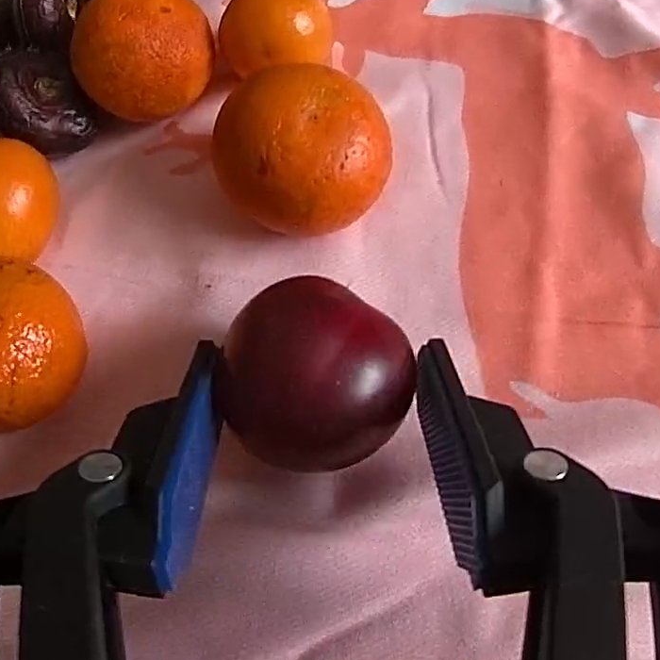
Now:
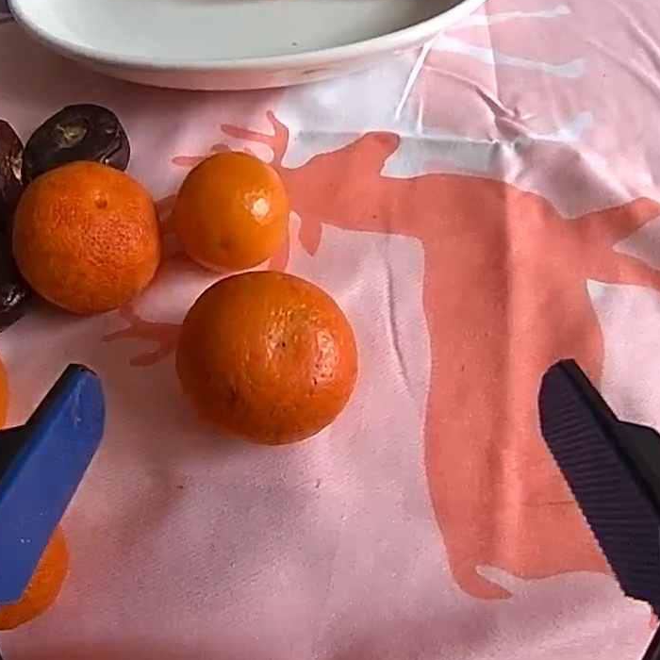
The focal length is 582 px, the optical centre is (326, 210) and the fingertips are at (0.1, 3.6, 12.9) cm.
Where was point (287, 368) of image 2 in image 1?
[319, 140]
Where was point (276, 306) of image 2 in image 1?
[310, 84]
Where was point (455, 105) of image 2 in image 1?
out of view
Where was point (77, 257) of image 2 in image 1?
[137, 49]
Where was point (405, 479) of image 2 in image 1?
[440, 284]
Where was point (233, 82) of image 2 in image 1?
out of view
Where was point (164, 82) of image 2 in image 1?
out of view
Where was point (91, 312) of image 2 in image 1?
[140, 119]
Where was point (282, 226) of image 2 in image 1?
[324, 45]
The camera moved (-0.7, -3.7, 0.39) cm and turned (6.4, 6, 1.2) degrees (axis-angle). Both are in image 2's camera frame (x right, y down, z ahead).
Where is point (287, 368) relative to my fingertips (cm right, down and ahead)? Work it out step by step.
In image 1: (319, 140)
Lens distortion: small
Corrected for the turn = (319, 140) rotated by (-6.4, -6, -1.2) degrees = (257, 206)
Shift in y = 206 - 368 = -162 px
Pixels from centre = 206 - 210 = -4 px
Depth = (focal length * move down - pixels from centre * move ahead) / shift = (582 * (-3.7) - (-4) * 0.39) / (-162) = (-2153.4 - (-1.56)) / (-162) = -2151.84 / (-162) = 13.3 cm
Right of the camera = (x - centre x) * depth / focal length = (287 - 326) * 13.3 / 582 = -0.9 cm
Down from the camera = (y - centre y) * depth / focal length = (368 - 210) * 13.3 / 582 = 3.6 cm
From the fingertips = (right, down, depth) - fingertips = (-0.9, 3.6, 13.3) - (0.1, 3.6, 12.9) = (-1.0, 0.0, 0.4) cm
Between the fingers? yes
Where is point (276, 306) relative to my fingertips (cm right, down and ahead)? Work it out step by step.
In image 1: (310, 84)
Lens distortion: small
Corrected for the turn = (310, 84) rotated by (-6.4, -6, -1.2) degrees = (247, 151)
Shift in y = 151 - 306 = -155 px
Pixels from centre = 151 - 210 = -59 px
Depth = (focal length * move down - pixels from centre * move ahead) / shift = (582 * (-3.7) - (-59) * 0.39) / (-155) = (-2153.4 - (-23.01)) / (-155) = -2130.39 / (-155) = 13.7 cm
Right of the camera = (x - centre x) * depth / focal length = (276 - 326) * 13.7 / 582 = -1.2 cm
Down from the camera = (y - centre y) * depth / focal length = (306 - 210) * 13.7 / 582 = 2.3 cm
From the fingertips = (right, down, depth) - fingertips = (-1.2, 2.3, 13.7) - (0.1, 3.6, 12.9) = (-1.3, -1.3, 0.8) cm
Between the fingers? maybe
